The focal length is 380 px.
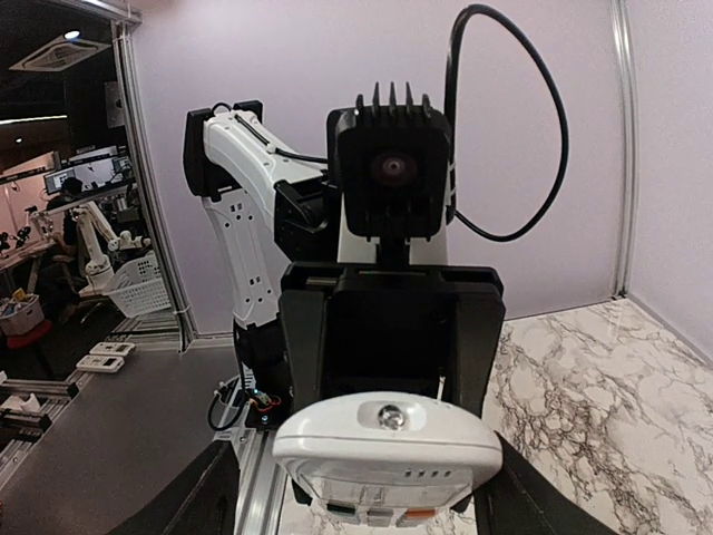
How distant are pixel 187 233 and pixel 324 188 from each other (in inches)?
22.63

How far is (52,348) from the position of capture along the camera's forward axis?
2.32 metres

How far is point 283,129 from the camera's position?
0.68 meters

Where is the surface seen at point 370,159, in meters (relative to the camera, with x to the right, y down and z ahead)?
(0.007, -0.034, 0.120)

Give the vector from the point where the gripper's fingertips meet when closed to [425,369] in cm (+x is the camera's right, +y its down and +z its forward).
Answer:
(3.4, -0.2, 7.9)

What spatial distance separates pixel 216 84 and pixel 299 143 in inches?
7.92

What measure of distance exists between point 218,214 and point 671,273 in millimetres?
834

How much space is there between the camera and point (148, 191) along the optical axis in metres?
0.71

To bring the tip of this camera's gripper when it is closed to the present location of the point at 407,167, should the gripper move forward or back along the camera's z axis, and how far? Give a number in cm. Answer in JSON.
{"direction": "forward", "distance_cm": 2.7}

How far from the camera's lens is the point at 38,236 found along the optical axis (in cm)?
259.4

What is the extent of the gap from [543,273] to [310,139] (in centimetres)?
56.6

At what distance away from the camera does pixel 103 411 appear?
23.12 inches

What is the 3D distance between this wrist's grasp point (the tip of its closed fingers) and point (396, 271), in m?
0.09

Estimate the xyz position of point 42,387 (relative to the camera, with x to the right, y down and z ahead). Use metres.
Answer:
(-0.683, 0.273, 0.642)

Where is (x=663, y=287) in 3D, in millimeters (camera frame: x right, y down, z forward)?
(660, 46, 614)

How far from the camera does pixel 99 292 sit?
1173mm

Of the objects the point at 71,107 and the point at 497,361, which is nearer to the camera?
the point at 497,361

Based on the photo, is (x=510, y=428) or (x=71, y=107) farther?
(x=71, y=107)

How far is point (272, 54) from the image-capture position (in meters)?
0.63

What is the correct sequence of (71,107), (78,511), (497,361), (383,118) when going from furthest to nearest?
(71,107)
(497,361)
(78,511)
(383,118)

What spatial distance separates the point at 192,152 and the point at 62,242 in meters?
3.08

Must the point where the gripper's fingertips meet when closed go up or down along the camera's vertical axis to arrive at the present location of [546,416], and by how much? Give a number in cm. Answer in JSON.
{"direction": "down", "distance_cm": 16.1}

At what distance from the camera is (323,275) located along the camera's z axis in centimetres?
17.8

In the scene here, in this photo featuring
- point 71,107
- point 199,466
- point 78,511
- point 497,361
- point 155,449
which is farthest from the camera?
point 71,107

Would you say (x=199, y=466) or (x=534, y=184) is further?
(x=534, y=184)

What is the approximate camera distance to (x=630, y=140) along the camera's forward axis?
2.152 ft

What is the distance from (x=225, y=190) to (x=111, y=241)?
0.95 meters
